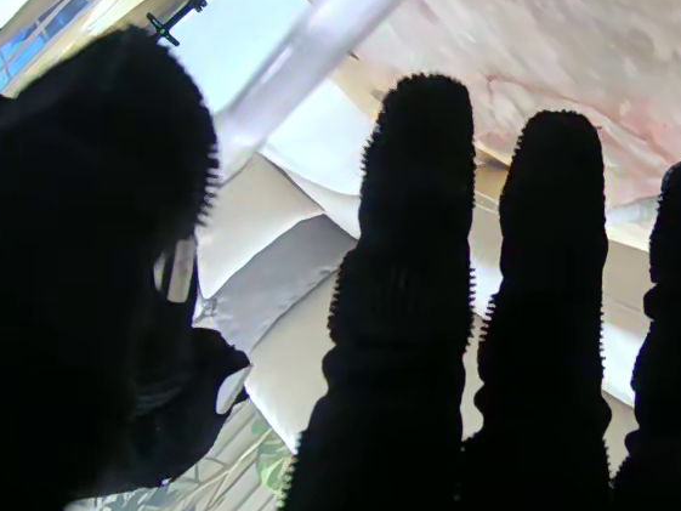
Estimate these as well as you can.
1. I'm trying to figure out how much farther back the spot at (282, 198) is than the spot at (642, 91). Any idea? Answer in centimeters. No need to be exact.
59
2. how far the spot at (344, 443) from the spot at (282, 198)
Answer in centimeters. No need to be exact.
88
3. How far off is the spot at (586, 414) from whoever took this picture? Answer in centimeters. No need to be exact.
11
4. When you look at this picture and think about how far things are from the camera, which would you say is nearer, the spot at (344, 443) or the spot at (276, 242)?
spot at (344, 443)
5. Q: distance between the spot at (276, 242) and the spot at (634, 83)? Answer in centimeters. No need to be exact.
60
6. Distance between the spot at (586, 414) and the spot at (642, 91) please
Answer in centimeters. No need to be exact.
34
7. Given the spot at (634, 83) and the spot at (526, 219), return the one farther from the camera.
spot at (634, 83)
